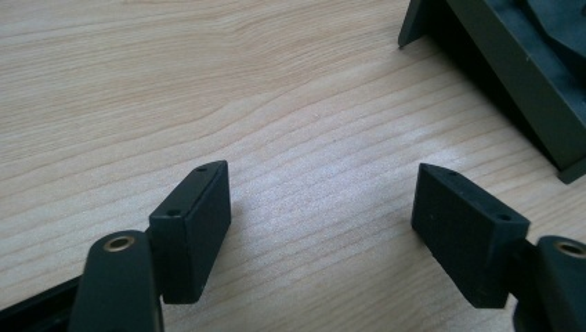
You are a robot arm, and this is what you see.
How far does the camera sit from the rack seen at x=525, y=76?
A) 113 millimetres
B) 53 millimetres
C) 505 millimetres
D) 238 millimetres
A
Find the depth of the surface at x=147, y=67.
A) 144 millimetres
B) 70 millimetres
A
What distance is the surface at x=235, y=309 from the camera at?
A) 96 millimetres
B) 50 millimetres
A
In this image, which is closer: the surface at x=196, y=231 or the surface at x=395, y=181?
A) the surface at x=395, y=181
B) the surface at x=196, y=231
B
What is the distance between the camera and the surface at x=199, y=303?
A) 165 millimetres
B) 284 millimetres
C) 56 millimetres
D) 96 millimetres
D
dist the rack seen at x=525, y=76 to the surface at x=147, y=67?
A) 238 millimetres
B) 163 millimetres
B
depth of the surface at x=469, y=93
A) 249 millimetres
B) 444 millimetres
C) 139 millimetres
C
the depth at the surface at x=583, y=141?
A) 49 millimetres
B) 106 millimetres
B
